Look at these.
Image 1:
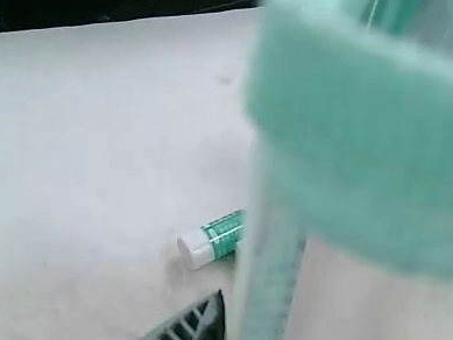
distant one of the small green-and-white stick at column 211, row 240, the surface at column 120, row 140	The surface at column 120, row 140.
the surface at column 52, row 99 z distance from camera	38.9 cm.
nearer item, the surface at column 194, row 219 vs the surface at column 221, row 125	The surface at column 194, row 219.
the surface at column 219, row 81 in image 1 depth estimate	41.2 cm.
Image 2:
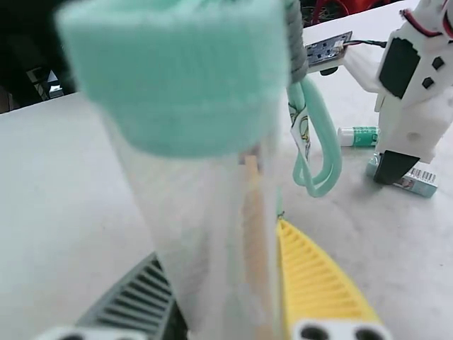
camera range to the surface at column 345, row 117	36.5 cm.
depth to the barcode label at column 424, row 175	28.4 cm.
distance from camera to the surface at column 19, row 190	32.8 cm.
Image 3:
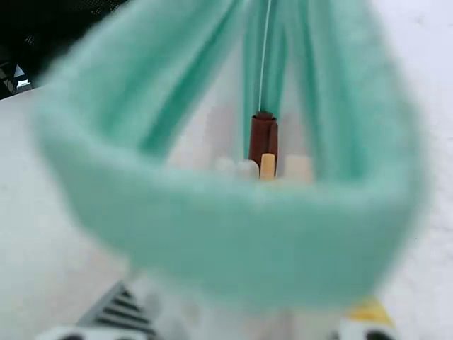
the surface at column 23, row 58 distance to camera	55.9 cm.
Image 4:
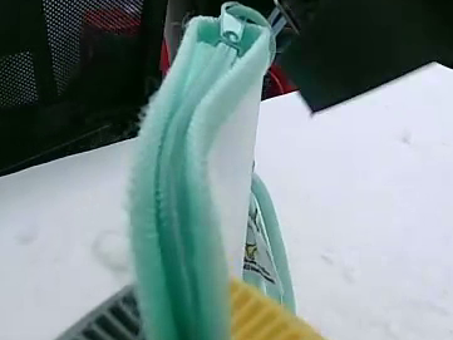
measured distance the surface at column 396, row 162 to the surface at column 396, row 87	18.4 cm.
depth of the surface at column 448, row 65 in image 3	38.8 cm.
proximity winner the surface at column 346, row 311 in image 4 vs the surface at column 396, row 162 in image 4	The surface at column 346, row 311 in image 4.
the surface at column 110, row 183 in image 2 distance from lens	32.5 cm.
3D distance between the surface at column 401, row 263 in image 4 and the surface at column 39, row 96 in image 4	43.0 cm.
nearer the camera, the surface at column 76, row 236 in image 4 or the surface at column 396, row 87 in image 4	The surface at column 76, row 236 in image 4.
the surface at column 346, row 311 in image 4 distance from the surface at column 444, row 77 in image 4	44.2 cm.
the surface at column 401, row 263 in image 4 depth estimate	39.8 cm.
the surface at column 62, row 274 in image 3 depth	25.1 cm.
